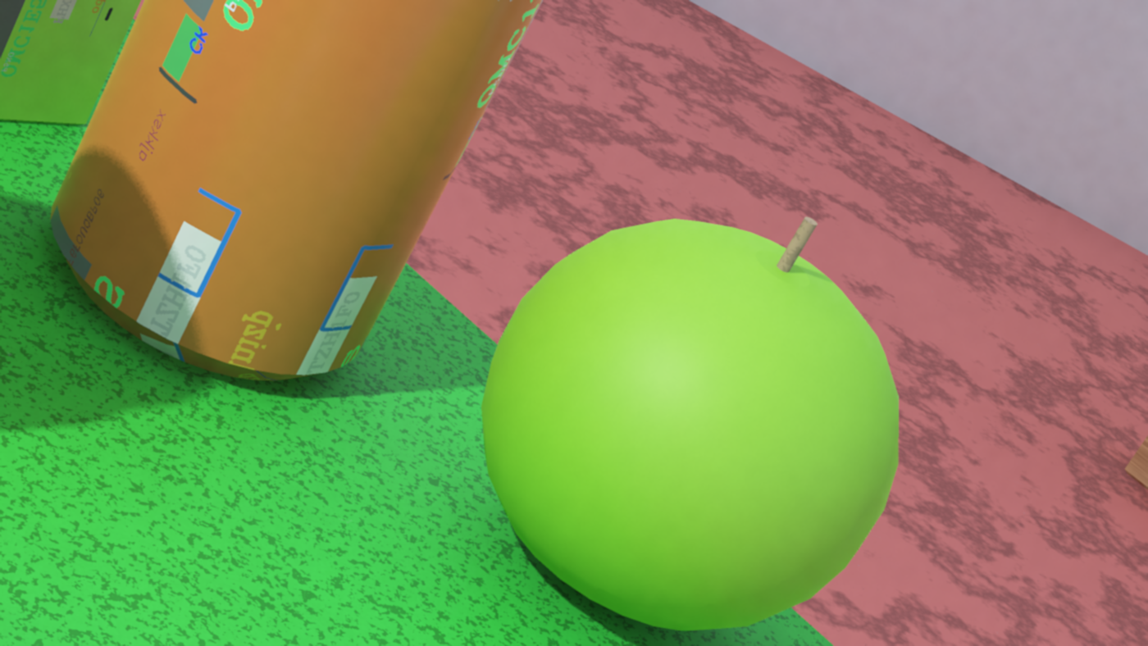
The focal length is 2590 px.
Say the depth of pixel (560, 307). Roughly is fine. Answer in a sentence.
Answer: The camera's distance to pixel (560, 307) comes out to 45 centimetres.
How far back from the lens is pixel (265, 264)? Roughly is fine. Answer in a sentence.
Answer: Along the camera's viewing axis, pixel (265, 264) is 46 centimetres out.
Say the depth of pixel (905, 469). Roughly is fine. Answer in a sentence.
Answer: In this image, the depth of pixel (905, 469) is roughly 254 centimetres.
